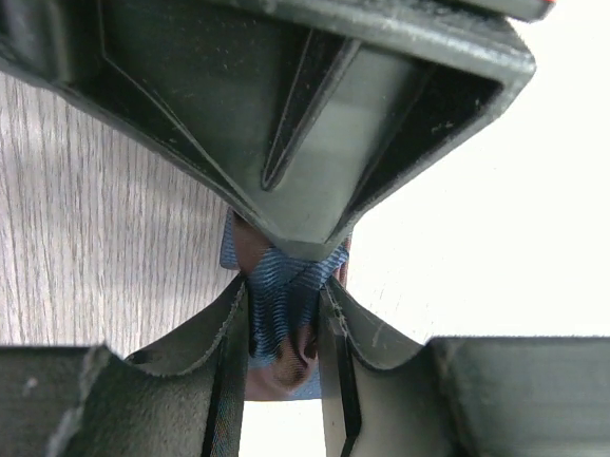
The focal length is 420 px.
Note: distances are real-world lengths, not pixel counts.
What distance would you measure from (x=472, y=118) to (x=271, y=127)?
35 millimetres

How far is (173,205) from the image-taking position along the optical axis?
0.446 feet

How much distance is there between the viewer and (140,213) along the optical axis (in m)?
0.135

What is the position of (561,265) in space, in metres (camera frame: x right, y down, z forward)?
(0.111, 0.016, 0.181)

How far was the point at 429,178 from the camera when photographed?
15.0 centimetres

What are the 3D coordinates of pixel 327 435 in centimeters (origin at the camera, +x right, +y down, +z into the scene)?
(0.6, 5.2, 10.5)

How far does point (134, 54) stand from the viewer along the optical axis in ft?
0.208

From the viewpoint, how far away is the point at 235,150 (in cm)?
8.0

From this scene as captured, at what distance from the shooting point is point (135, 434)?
40 millimetres

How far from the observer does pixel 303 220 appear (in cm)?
9.8

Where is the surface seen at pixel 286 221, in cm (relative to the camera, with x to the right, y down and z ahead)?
(-0.4, -0.2, 9.8)

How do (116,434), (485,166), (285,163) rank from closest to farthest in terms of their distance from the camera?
(116,434)
(285,163)
(485,166)

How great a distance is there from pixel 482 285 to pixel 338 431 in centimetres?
11.6

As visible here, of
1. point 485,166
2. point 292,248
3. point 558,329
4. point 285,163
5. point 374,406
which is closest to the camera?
point 374,406

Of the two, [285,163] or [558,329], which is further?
[558,329]

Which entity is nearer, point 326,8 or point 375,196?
point 326,8

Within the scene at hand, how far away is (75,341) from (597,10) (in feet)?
0.701

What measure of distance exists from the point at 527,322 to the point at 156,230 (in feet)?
0.548

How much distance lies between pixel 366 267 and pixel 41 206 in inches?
4.49

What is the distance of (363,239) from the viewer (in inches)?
6.11

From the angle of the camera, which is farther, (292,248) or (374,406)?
(292,248)

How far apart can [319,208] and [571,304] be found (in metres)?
0.160

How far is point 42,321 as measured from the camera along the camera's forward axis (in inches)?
5.68
